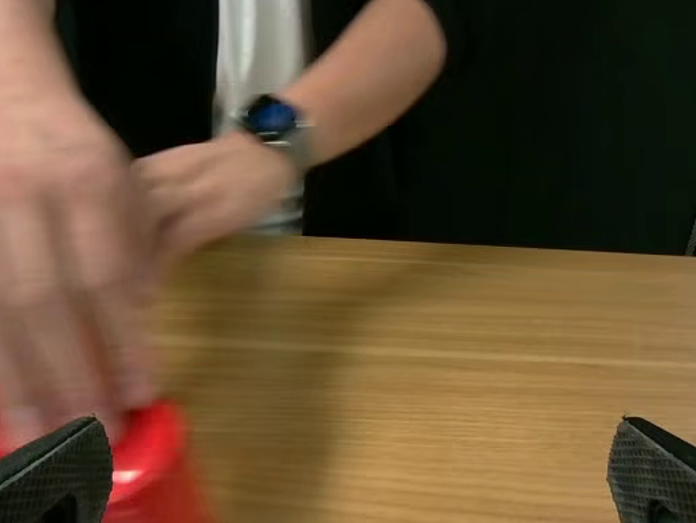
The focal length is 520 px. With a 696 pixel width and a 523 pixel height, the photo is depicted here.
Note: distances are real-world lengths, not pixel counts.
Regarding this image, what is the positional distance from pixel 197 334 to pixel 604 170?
660 mm

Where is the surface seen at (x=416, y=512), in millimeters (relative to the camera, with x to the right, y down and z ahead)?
(39, 142, 292)

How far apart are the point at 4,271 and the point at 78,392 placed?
0.170 ft

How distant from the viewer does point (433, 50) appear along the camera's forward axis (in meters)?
0.432

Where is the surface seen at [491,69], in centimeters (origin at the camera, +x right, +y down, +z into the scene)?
(20.5, -27.5, 73.5)

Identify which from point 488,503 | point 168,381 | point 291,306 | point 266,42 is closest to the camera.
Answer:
point 488,503

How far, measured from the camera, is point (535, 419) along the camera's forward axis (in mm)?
362

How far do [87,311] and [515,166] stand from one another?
0.710 meters

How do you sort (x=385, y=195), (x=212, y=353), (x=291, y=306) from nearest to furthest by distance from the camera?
(x=212, y=353), (x=291, y=306), (x=385, y=195)

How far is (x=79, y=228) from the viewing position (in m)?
0.202

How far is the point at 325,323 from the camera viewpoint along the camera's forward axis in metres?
0.465

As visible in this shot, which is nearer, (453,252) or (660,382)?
(660,382)

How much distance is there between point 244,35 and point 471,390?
1.444 ft

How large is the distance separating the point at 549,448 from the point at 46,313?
30.1cm

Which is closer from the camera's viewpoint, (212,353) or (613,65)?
(212,353)

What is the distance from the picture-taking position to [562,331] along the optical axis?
0.463 metres

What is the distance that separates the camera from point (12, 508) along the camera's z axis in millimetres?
72

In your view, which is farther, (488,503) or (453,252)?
(453,252)

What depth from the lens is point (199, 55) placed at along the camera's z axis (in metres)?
0.587

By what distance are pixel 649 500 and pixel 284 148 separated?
0.299 m

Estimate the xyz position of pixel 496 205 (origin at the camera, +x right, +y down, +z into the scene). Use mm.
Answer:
(235, -88, 818)

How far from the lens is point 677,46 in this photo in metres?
0.721

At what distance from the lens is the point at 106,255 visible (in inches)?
7.95
